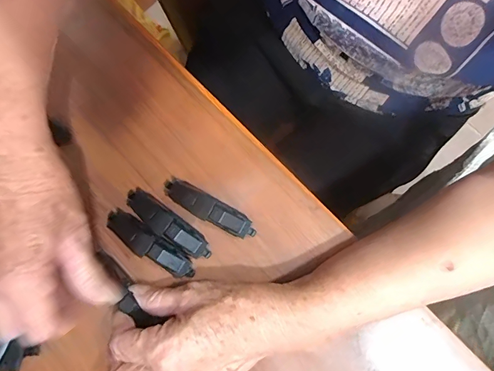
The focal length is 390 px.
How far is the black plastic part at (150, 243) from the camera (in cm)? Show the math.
Endpoints: (108, 215), (191, 277)
Actual size ≈ 8.3 cm
Apparent size = √((191 − 108)² + (277 − 215)²) = 104 px
Depth = focal length × actual size ÷ apparent size = 390 × 8.3 ÷ 104 = 31.1 cm
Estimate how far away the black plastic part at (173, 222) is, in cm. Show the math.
Endpoints: (128, 193), (209, 256)
Actual size ≈ 8.3 cm
Apparent size = √((209 − 128)² + (256 − 193)²) = 103 px
Depth = focal length × actual size ÷ apparent size = 390 × 8.3 ÷ 103 = 31.4 cm
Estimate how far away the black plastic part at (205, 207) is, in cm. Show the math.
Endpoints: (164, 183), (254, 235)
Actual size ≈ 8.4 cm
Apparent size = √((254 − 164)² + (235 − 183)²) = 104 px
Depth = focal length × actual size ÷ apparent size = 390 × 8.4 ÷ 104 = 31.5 cm
